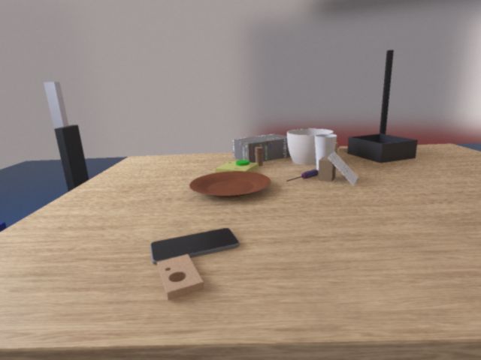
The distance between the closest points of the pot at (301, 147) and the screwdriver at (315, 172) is 11.0cm.
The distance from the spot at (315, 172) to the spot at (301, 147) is 14.6cm.
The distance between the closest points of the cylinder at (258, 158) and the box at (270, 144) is 2.7cm.
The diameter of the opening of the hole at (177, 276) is 2.5cm.
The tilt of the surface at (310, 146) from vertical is 7°.
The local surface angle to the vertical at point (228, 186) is 90°.
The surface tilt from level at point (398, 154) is 90°.
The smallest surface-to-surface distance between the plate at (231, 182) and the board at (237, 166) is 2.0cm.
